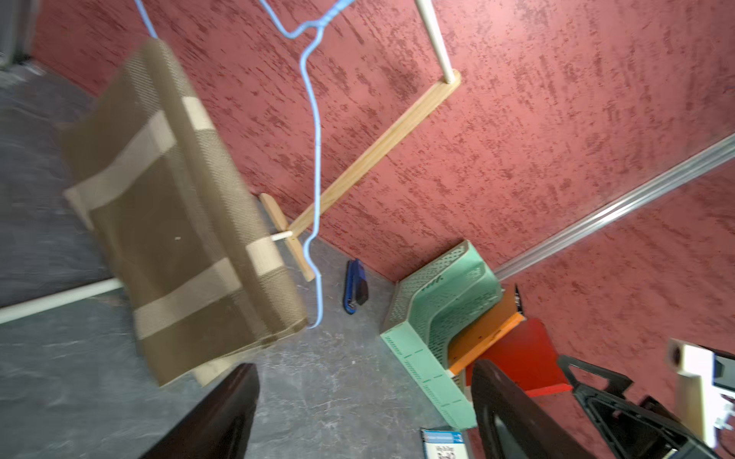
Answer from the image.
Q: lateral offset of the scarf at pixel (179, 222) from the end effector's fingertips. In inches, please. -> 7.5 inches left
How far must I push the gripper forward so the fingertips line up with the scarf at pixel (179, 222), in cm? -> 17.5 centimetres
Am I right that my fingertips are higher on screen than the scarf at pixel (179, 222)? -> no
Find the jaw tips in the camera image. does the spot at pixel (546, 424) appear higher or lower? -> lower
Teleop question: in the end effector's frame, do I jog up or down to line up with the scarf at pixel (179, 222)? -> down
